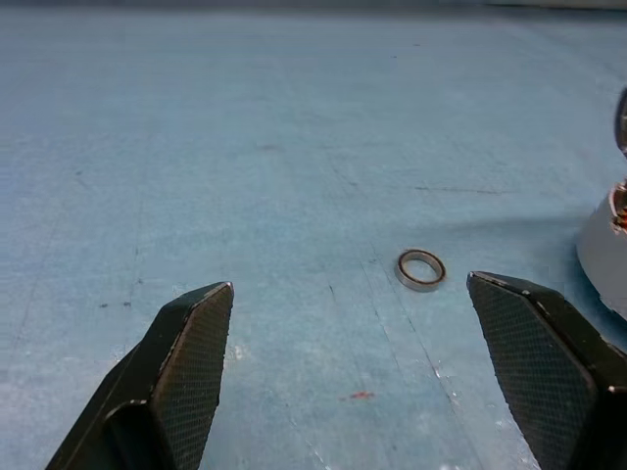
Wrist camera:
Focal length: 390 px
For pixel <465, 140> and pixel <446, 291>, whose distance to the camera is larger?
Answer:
Pixel <465, 140> is farther.
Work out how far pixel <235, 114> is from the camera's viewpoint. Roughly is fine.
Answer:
That's 10 in.
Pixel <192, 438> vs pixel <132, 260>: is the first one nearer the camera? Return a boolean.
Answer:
True
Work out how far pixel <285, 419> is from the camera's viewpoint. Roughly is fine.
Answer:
Somewhere near 5 in.
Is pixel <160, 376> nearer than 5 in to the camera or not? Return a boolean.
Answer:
True
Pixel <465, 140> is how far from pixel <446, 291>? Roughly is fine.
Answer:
My estimate is 6 in.
